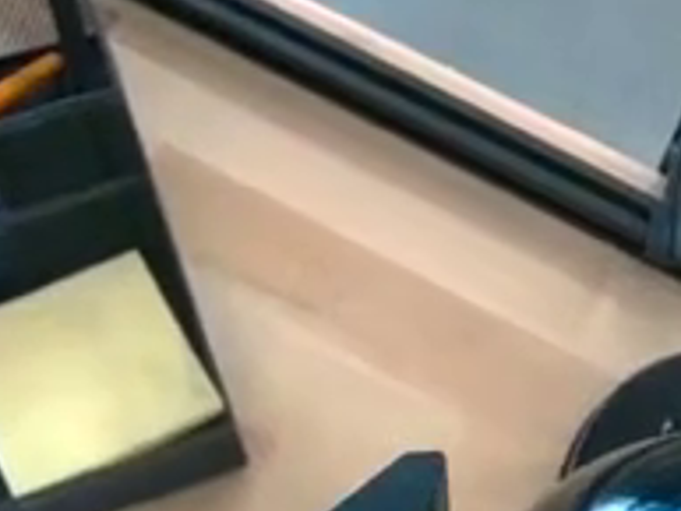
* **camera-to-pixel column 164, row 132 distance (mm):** 508
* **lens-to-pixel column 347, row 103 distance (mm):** 509
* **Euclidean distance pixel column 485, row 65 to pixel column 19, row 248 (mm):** 1241
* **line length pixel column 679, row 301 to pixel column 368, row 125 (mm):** 152
